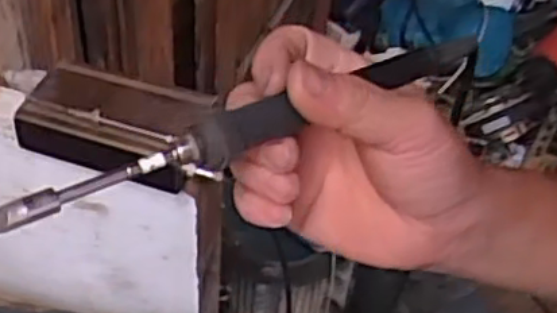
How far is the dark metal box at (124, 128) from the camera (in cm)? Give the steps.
Edge pixels: (15, 127), (185, 177)
True size: about 14.5 cm
Size in the image = sqrt((185 - 15)^2 + (177 - 127)^2) = 177 px
Focal length: about 820 px
Depth = focal length * true size / size in the image = 820 * 14.5 / 177 = 67.2 cm
